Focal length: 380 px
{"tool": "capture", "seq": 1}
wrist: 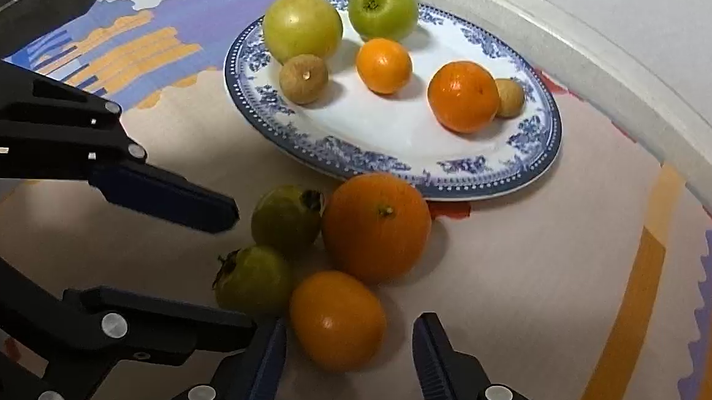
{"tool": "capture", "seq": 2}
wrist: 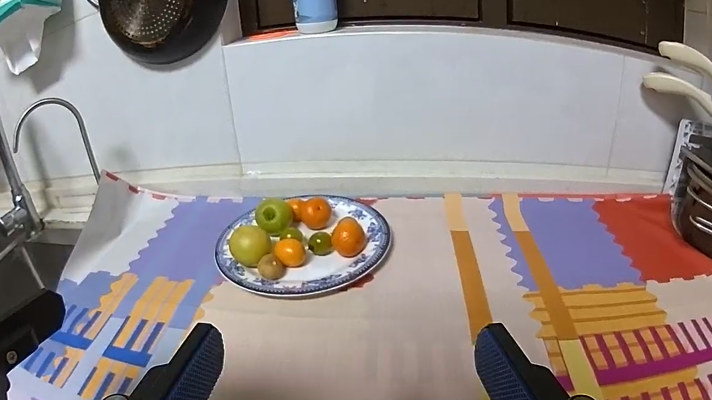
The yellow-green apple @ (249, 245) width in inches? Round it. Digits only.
2
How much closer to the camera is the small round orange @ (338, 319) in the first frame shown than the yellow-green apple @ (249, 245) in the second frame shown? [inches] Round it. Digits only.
12
